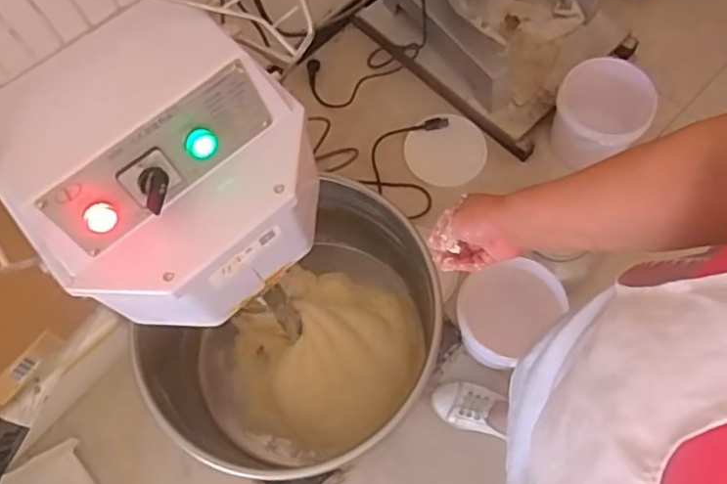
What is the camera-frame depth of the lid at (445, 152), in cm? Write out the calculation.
Opposite edges: (403, 152), (488, 152)
True size across the view ≈ 19.0 cm
Size in pixels = 488 - 403 = 85 px
Focal length ≈ 630 px
Distance = focal length × true size / size in pixels = 630 × 19.0 / 85 = 140.8 cm
